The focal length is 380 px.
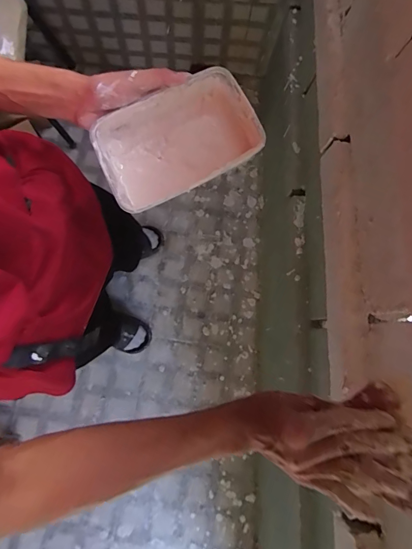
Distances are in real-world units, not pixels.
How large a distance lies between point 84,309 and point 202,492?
1113 mm

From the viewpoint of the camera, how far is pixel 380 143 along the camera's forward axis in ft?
2.078

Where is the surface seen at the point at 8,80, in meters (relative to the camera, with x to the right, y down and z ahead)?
(-0.206, -0.204, 0.364)

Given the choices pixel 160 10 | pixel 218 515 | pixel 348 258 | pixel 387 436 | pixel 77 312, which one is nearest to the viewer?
pixel 387 436

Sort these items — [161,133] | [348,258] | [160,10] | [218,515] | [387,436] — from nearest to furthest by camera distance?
[387,436]
[161,133]
[348,258]
[160,10]
[218,515]

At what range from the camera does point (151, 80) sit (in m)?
0.373

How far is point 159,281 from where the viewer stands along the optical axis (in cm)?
149.4

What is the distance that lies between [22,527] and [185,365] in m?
1.114

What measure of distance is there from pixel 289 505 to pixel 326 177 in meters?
1.066

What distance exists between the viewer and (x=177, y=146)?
1.374ft

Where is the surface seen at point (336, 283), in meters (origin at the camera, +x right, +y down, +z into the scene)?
(0.235, 0.007, 0.710)

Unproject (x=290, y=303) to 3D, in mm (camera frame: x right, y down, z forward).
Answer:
(306, 83, 1447)

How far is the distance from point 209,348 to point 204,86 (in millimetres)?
1169

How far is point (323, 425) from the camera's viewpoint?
0.394 meters

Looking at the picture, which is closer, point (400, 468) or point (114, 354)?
point (400, 468)

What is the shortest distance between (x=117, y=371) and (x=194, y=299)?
0.376m

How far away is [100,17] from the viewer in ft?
4.132

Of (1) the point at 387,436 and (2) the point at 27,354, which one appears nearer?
(1) the point at 387,436

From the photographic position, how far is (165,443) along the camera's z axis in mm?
425

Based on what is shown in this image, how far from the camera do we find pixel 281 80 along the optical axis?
1096 millimetres

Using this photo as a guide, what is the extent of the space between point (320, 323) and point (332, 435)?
0.540m

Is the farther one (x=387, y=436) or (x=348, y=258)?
(x=348, y=258)

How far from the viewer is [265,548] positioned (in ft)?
4.465
